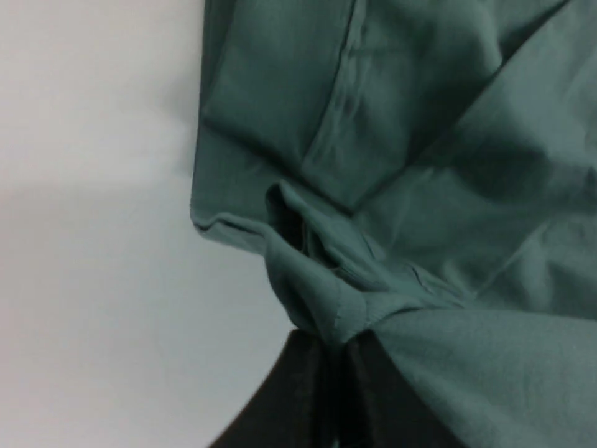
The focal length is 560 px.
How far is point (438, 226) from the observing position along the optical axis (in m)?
0.29

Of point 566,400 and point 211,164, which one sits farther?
point 211,164

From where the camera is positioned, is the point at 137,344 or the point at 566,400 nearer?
the point at 566,400

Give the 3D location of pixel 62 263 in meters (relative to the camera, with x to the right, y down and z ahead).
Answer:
(-0.118, 0.020, 0.288)

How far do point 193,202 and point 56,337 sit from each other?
0.317 feet

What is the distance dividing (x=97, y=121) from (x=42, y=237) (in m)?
0.06

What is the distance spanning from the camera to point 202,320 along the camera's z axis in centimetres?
29.8

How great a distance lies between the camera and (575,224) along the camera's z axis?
11.19 inches

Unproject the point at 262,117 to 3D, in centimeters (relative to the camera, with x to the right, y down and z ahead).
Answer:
(-1.9, -5.5, 28.9)

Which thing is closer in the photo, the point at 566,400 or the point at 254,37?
the point at 566,400

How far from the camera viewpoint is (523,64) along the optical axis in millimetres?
278

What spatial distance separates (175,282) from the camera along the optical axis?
29.5 cm

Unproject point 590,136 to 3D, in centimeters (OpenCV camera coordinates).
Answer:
(15.2, -4.5, 28.8)

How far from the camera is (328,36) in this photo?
0.29m

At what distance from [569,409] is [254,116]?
0.19 meters

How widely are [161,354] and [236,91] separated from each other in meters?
0.14

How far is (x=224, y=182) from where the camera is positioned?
0.29 meters

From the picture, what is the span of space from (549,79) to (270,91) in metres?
0.14

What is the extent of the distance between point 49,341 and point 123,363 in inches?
1.48

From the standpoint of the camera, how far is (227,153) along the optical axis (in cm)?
29.3

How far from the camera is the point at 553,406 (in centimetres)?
19.0
